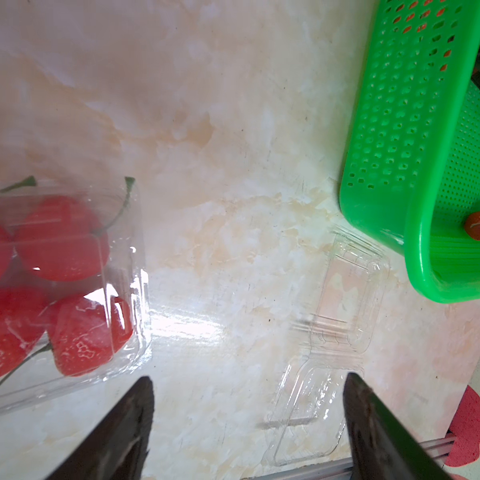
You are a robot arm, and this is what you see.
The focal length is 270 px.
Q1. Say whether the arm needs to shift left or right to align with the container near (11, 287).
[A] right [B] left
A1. [B]

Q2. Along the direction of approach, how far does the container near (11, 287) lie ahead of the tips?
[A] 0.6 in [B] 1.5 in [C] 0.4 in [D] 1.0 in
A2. [B]

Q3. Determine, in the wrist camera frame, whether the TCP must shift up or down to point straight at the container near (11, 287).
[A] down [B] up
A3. [B]

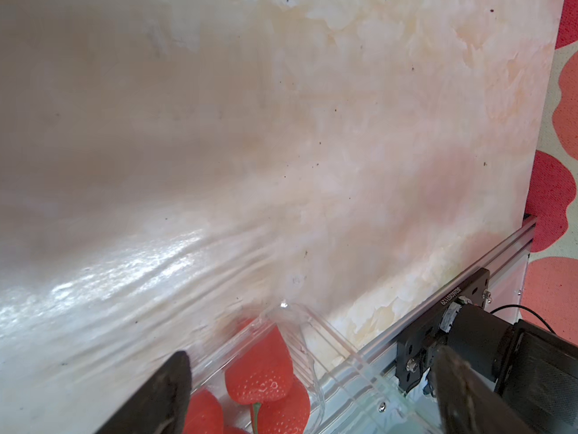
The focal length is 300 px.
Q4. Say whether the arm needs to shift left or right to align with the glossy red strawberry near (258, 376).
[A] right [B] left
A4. [B]

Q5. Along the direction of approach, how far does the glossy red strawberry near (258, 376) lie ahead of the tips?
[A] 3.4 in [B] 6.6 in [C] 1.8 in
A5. [C]

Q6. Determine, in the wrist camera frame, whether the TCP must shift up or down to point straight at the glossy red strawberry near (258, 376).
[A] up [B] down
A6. [B]

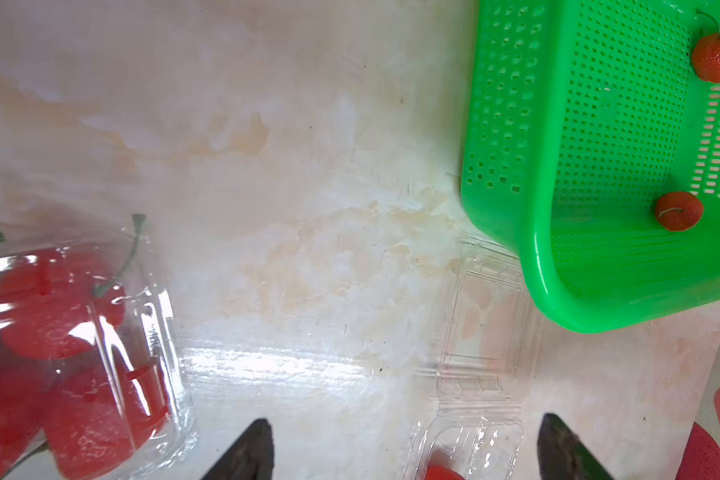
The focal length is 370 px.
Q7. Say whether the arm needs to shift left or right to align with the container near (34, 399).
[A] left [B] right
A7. [A]

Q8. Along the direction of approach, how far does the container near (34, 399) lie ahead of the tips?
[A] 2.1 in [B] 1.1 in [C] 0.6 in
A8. [B]

